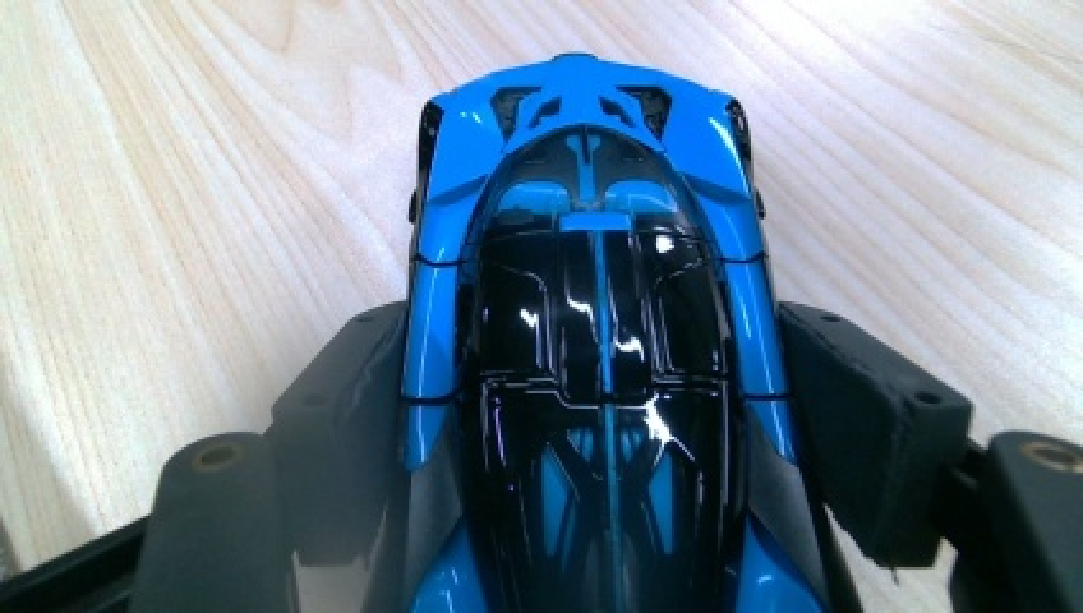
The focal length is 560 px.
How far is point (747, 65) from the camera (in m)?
0.15
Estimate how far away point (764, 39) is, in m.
0.16
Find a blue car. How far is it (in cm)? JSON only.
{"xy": [596, 374], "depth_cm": 6.8}
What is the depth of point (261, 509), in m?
0.05
